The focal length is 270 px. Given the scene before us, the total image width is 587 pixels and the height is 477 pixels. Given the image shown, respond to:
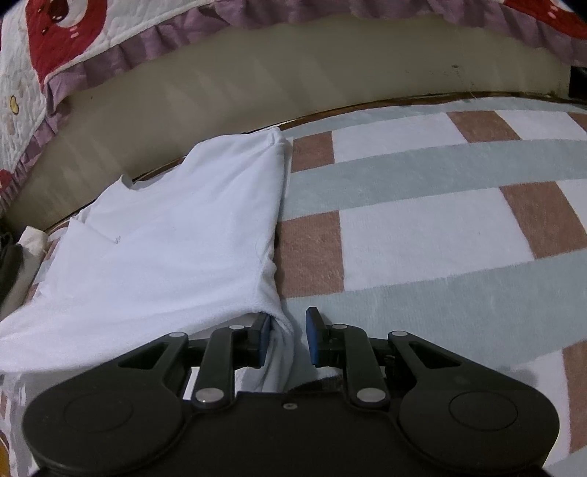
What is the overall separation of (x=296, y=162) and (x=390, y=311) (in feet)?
0.562

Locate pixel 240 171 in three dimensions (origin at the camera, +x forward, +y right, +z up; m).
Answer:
(0.266, -0.050, 0.081)

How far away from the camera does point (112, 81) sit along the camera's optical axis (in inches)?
10.42

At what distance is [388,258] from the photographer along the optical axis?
167mm

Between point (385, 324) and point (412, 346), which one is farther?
point (385, 324)

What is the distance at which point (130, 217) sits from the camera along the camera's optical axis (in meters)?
0.307

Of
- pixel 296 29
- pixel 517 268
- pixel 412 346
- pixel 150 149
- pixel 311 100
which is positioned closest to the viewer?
pixel 412 346

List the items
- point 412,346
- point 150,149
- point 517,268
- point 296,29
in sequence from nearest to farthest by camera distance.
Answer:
point 412,346, point 517,268, point 296,29, point 150,149

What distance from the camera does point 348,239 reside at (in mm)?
186

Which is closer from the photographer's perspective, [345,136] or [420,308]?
[420,308]

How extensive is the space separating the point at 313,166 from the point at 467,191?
13.8 cm

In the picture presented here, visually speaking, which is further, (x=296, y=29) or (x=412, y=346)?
(x=296, y=29)

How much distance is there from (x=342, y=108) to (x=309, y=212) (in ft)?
0.572

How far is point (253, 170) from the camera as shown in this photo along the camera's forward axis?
25.6 centimetres

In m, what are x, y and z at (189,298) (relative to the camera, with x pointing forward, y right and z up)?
(0.169, -0.066, -0.030)

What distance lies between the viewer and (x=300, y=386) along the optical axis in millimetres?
129

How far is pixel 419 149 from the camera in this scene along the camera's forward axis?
0.214 meters

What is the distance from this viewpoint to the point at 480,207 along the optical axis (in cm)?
16.1

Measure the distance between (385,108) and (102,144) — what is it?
0.434 meters

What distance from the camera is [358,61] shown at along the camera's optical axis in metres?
0.246

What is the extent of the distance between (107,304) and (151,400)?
0.198 m

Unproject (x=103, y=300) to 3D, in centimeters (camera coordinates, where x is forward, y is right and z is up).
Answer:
(20.6, -16.9, -4.5)

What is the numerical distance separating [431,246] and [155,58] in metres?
0.356
